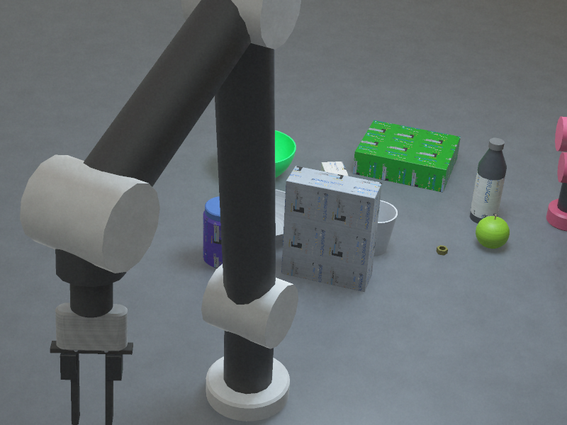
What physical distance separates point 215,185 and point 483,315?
0.656 metres

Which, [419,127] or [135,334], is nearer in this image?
[135,334]

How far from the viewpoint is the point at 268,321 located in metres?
1.455

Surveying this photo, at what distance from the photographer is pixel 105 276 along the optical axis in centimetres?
108.6

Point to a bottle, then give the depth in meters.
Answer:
(489, 182), 2.014 meters

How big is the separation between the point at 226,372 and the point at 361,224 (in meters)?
0.388

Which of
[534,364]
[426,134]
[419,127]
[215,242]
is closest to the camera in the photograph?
[534,364]

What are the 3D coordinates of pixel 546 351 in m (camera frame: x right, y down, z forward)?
(0.453, 0.240, 1.735)

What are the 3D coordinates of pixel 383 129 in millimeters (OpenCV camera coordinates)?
(228, -189, 2284)

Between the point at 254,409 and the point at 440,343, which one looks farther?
the point at 440,343

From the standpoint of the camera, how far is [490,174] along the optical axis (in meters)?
2.004

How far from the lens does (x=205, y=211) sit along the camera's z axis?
1.856 meters

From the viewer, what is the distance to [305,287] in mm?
1860

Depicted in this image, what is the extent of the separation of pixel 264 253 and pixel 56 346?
0.366 metres

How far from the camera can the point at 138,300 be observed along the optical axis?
1.806m

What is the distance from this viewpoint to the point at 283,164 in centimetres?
212.5

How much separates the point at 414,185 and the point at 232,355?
79.5cm

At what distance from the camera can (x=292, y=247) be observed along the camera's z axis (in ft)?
6.086
